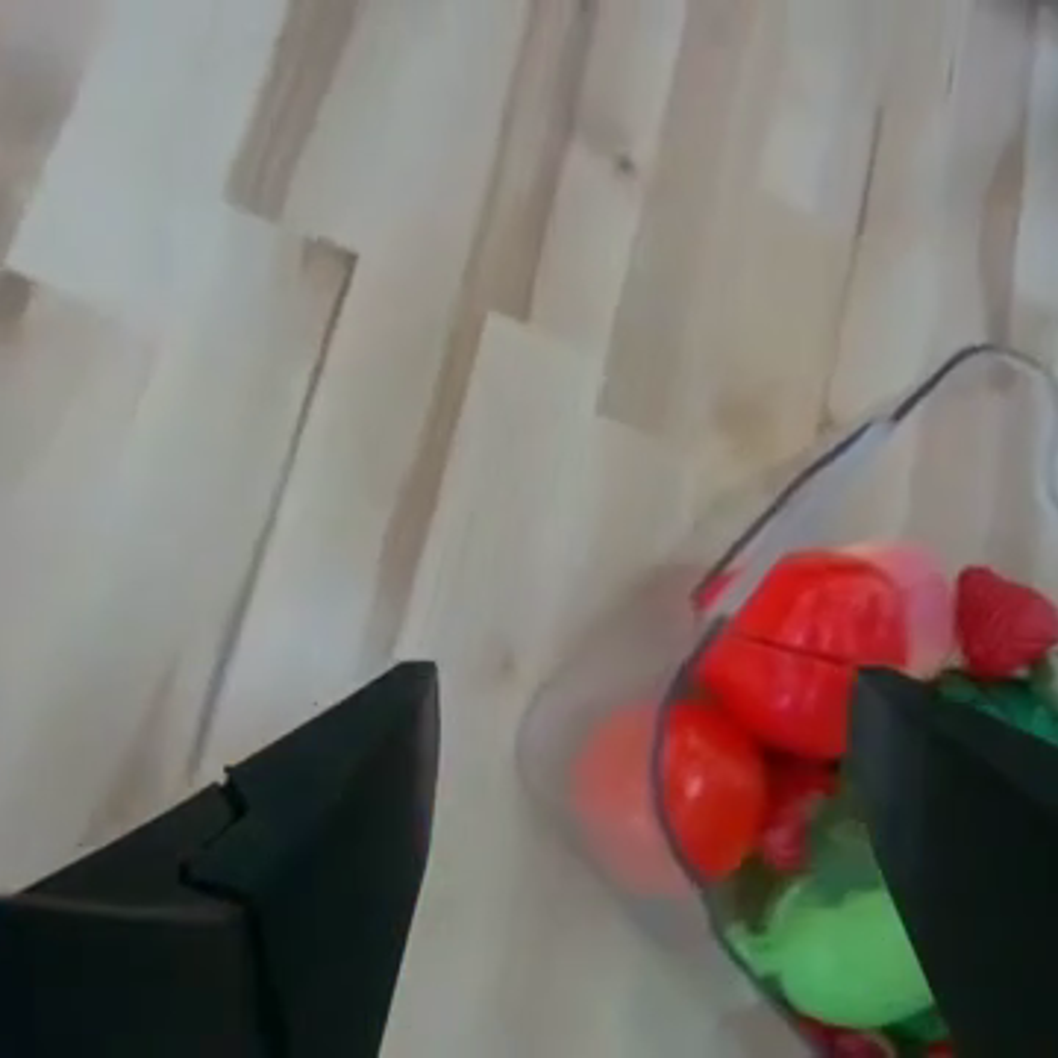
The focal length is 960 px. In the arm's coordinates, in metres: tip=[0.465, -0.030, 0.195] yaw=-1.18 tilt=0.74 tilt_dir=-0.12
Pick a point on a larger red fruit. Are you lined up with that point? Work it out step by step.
Larger red fruit: at (712, 777)
Going straight down, the gripper lands at: (341, 767)
Gap right in the image: about 0.093 m
Gap up in the image: about -0.003 m
Image right, in the arm's axes = (cos(yaw), sin(yaw)) = (cos(-1.18), sin(-1.18)) = (0.381, -0.925)
Image up, in the arm's axes = (-sin(yaw), cos(yaw)) = (0.925, 0.381)
Move = gap right * image right + gap up * image up = 0.093 * (0.381, -0.925) + (-0.003) * (0.925, 0.381) = (0.033, -0.087) m
New position = tip + move = (0.465, -0.030) + (0.033, -0.087) = (0.498, -0.117) m
Length of the move = sqrt(0.033^2 + (-0.087)^2) = 0.093 m
Lined up (within 0.02 m)? 0.093 >= 0.02, so no
